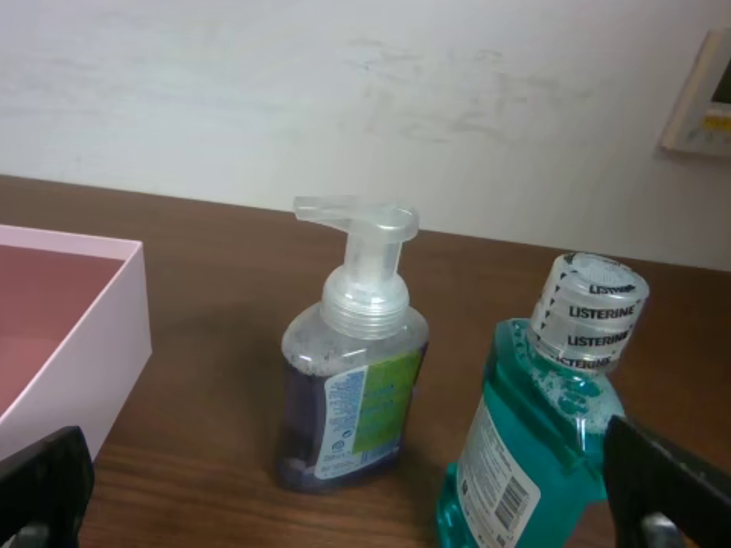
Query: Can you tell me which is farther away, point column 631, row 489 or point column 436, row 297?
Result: point column 436, row 297
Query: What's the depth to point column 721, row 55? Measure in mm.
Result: 526
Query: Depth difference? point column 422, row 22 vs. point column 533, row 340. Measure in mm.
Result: 331
